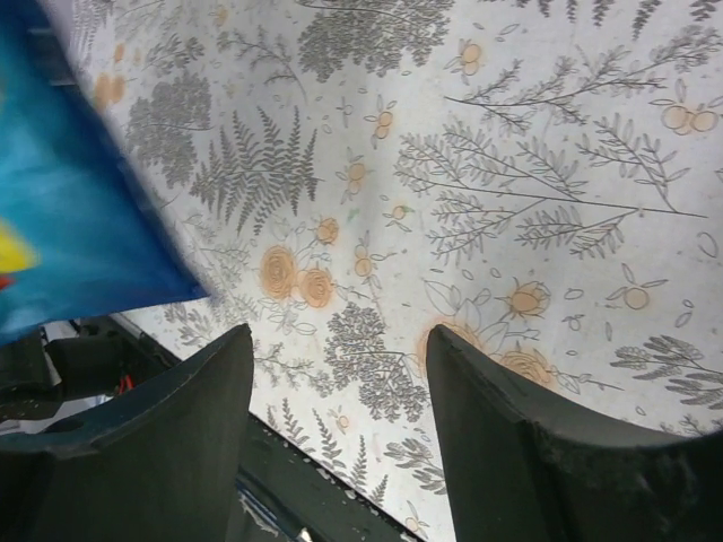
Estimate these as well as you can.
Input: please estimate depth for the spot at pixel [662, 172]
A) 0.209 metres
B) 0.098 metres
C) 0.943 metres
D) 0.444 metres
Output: A) 0.209 metres
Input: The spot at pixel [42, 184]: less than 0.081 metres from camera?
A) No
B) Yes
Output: A) No
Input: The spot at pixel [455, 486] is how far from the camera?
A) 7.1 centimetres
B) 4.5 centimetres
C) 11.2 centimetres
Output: C) 11.2 centimetres
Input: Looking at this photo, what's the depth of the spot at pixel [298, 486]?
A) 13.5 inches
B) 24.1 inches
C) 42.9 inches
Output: A) 13.5 inches
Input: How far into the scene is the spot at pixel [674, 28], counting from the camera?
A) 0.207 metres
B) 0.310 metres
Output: A) 0.207 metres
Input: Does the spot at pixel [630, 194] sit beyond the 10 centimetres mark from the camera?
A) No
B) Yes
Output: B) Yes
